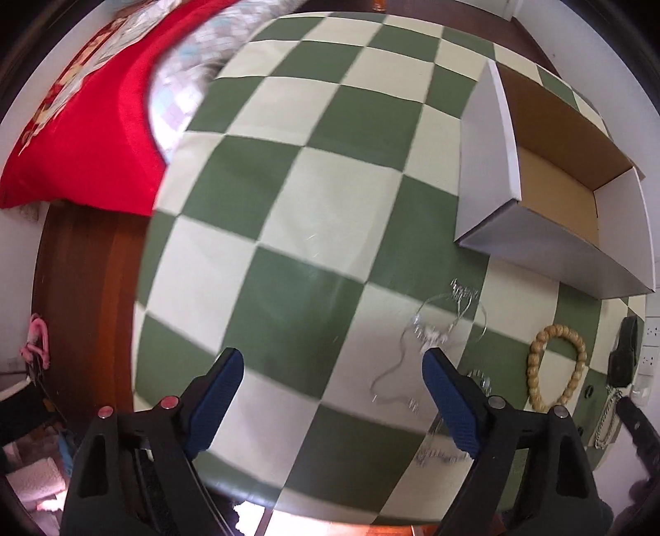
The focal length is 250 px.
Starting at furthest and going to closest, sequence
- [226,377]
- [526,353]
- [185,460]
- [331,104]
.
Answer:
1. [331,104]
2. [526,353]
3. [226,377]
4. [185,460]

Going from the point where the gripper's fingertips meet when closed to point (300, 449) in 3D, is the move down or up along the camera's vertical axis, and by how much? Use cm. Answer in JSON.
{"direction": "down", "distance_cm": 7.7}

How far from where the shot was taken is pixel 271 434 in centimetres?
14.1

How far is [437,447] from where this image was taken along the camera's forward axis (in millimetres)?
132

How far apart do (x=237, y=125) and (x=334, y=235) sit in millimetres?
130

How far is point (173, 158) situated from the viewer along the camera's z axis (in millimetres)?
174

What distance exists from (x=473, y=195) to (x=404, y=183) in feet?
0.156

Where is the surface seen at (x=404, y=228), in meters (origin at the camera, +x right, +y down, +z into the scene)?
(0.045, -0.032, 0.151)

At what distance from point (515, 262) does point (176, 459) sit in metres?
0.200

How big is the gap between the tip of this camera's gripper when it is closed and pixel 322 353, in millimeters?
19

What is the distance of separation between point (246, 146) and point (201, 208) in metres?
0.059

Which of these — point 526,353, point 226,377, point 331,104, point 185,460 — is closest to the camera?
point 185,460

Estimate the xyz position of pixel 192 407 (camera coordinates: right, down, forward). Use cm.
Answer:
(-4.6, 4.2, 6.6)

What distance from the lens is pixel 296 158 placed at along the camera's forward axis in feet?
0.534

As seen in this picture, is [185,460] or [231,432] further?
[231,432]

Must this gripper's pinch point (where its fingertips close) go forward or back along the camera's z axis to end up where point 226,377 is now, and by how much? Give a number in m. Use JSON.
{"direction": "back", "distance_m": 0.039}

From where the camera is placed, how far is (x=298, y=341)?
14.8 centimetres

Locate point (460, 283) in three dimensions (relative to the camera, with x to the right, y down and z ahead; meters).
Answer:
(0.080, 0.002, 0.144)

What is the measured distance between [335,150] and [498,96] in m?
0.116

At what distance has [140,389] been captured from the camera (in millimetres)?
151

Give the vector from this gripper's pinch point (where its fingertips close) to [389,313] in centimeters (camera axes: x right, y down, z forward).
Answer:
(3.4, -1.5, 1.5)

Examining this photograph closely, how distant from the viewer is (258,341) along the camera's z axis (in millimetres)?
150

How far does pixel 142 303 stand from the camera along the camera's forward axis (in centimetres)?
15.9

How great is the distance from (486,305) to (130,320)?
89.5 cm

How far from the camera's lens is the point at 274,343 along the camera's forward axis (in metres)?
0.149

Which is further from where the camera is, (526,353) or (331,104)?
(331,104)
